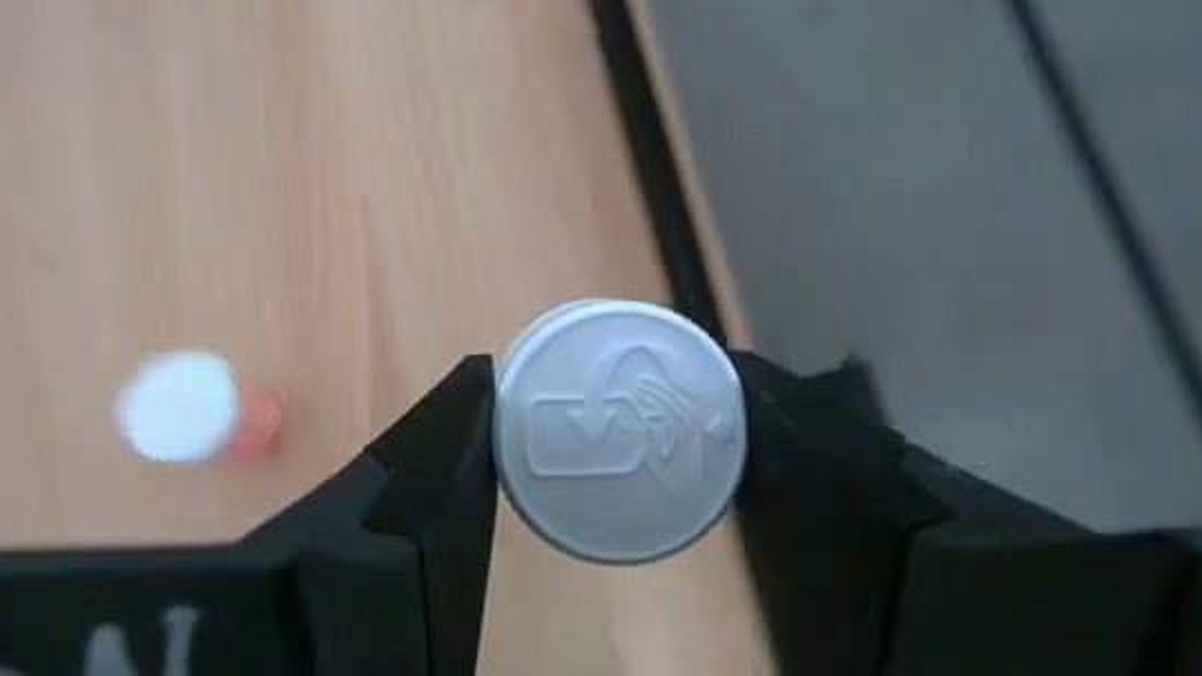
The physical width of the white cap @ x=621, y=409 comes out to 3 cm.
